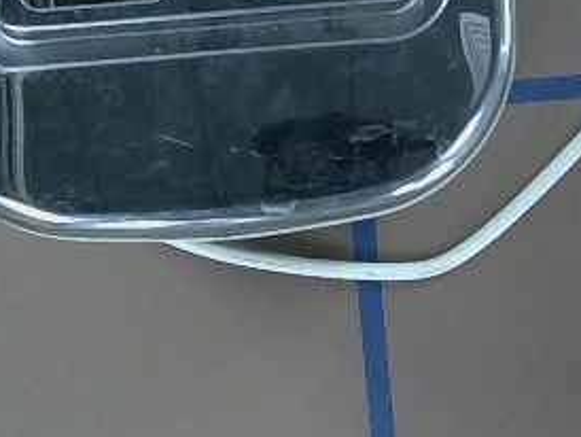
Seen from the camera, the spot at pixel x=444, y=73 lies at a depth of 9.2 in.
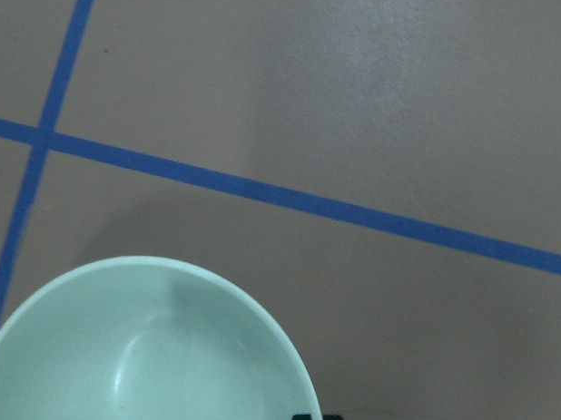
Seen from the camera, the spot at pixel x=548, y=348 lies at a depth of 8.2 in.
